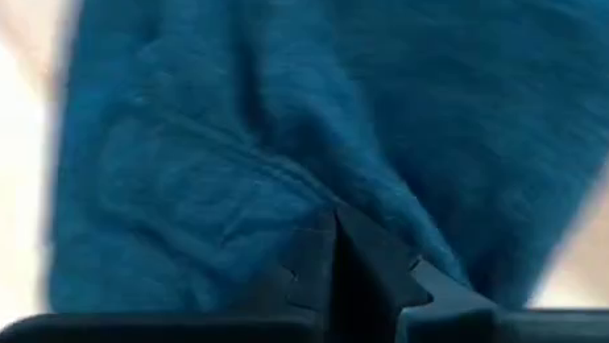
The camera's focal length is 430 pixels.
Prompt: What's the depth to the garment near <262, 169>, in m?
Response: 0.129m.

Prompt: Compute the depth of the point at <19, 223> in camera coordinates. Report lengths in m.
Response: 0.182m.

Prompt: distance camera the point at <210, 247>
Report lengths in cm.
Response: 13.3cm.

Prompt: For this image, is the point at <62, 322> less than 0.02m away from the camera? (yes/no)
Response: No.

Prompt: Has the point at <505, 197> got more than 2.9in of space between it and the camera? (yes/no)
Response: Yes.

